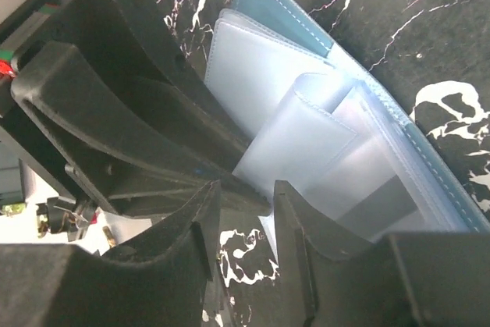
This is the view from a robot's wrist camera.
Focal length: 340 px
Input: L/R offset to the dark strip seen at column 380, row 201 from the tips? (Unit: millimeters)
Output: right: 50 millimeters
